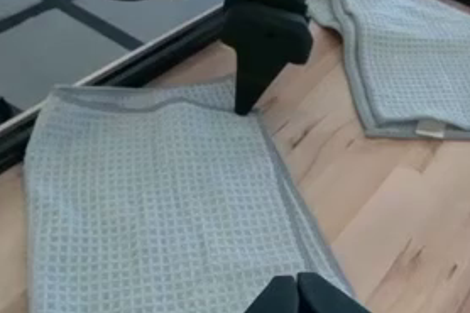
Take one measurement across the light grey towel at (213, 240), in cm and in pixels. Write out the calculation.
Real span: about 20.6 cm
Edges: (28, 249), (321, 235)
Span in pixels = sqrt((321 - 28)^2 + (249 - 235)^2) = 293 px
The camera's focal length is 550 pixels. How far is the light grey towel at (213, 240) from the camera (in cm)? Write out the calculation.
Depth = focal length * real span / span in pixels = 550 * 20.6 / 293 = 38.7 cm
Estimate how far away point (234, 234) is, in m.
0.399
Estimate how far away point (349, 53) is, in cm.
56.8
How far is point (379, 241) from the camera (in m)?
0.410
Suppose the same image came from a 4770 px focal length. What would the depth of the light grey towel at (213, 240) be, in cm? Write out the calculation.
Depth = focal length * real span / span in pixels = 4770 * 20.6 / 293 = 335.4 cm
